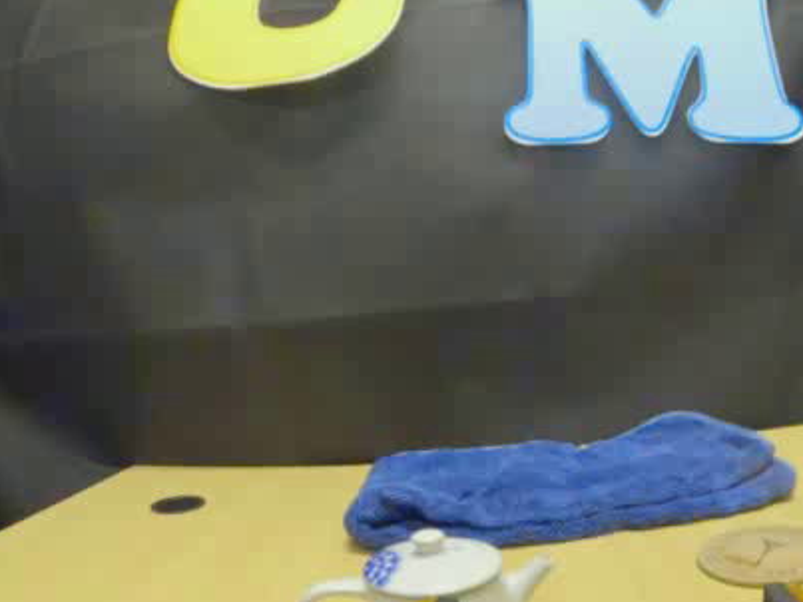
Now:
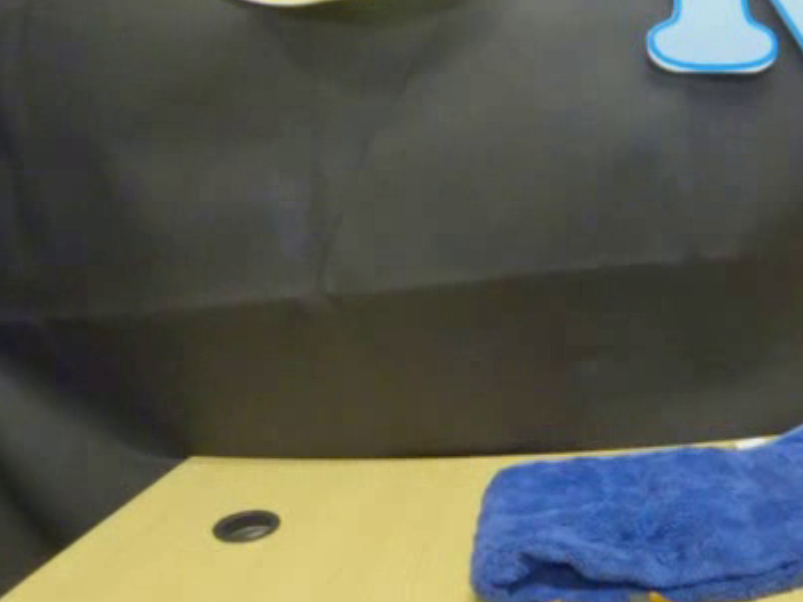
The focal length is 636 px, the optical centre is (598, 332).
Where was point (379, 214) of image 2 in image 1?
[293, 259]
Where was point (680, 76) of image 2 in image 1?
[529, 148]
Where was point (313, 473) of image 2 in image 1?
[235, 474]
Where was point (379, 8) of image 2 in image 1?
[301, 92]
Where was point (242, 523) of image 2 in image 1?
[170, 503]
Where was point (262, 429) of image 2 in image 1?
[193, 442]
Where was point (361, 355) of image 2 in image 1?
[276, 374]
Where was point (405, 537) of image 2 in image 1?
[303, 509]
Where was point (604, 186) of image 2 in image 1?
[469, 237]
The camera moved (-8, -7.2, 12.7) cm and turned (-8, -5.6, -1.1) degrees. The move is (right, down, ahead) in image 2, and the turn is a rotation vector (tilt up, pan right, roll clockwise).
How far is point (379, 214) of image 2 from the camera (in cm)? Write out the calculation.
Same point in image 1: (293, 259)
Lens distortion: too large to triangulate
Depth ~ 53.8 cm
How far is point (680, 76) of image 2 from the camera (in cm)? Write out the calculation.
Same point in image 1: (529, 148)
Lens distortion: too large to triangulate
Depth ~ 54.3 cm
